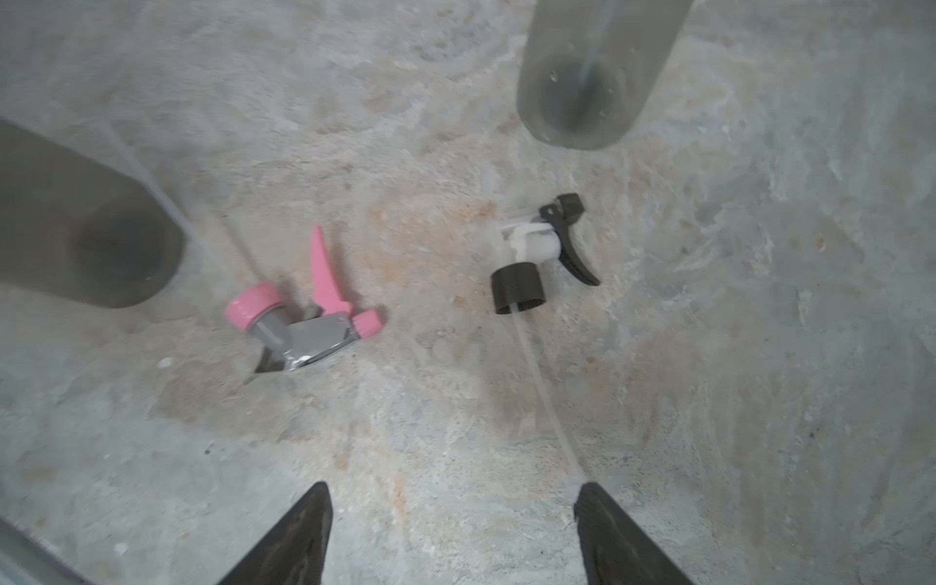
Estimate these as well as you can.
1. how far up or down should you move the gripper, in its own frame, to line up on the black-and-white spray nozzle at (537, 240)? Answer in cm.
The gripper should go 3.2 cm up.
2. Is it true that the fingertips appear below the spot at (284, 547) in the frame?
No.
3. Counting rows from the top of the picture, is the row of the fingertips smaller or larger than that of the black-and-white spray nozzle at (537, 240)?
The row number is larger for the fingertips.
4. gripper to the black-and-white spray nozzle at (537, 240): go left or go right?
That's right.
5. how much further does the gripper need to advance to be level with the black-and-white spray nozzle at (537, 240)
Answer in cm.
Close to 14.1 cm.
